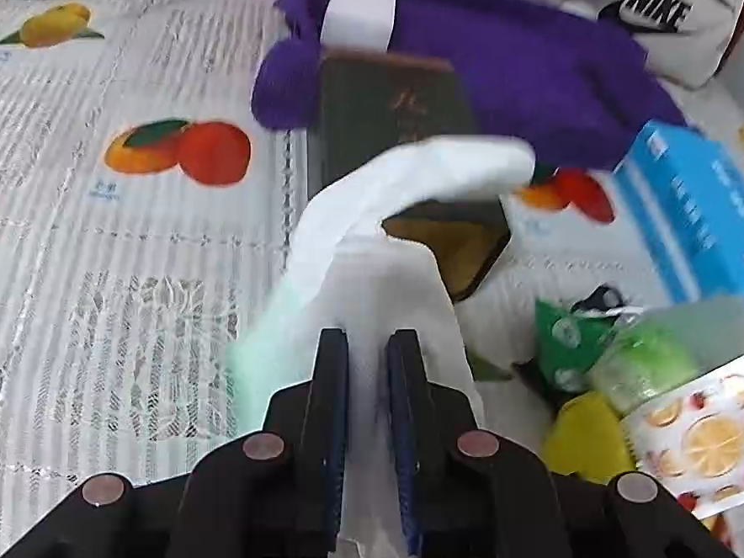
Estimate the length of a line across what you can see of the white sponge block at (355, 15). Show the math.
True size ~ 5.0 cm
Edges: (326, 8), (394, 25)
Size in the image = sqrt((394 - 326)**2 + (25 - 8)**2) = 70 px
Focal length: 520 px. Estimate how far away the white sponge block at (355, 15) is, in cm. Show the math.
Distance = focal length * true size / size in the image = 520 * 5.0 / 70 = 37.1 cm
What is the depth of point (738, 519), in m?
0.190
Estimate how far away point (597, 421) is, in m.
0.189
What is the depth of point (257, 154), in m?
0.288
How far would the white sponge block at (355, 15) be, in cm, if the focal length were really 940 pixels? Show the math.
Distance = focal length * true size / size in the image = 940 * 5.0 / 70 = 67.1 cm
